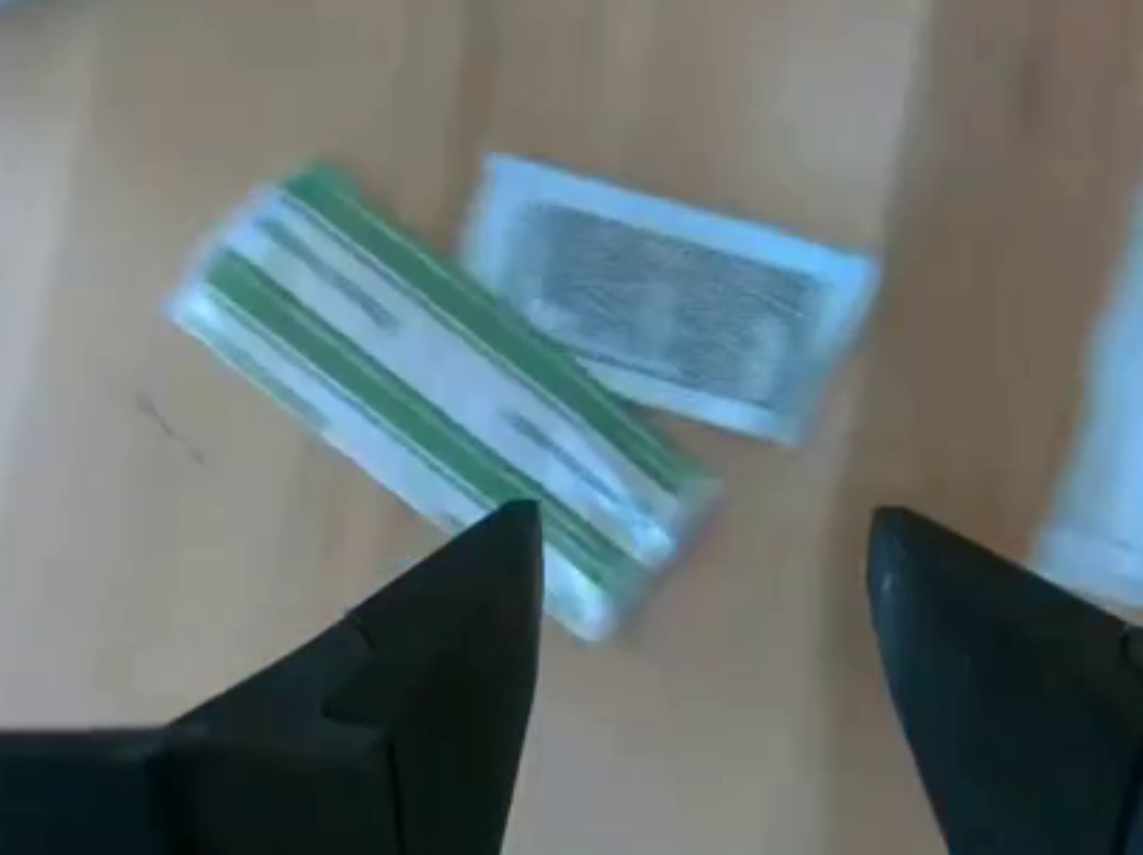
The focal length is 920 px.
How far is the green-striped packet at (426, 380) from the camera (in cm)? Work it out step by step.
True span ≈ 9.2 cm
Edges: (225, 224), (668, 569)
Span in pixels = sqrt((668 - 225)^2 + (569 - 224)^2) = 561 px
Distance = focal length * true span / span in pixels = 920 * 9.2 / 561 = 15.1 cm
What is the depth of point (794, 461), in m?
0.145
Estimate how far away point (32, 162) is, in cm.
15.3
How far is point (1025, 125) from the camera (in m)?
0.146
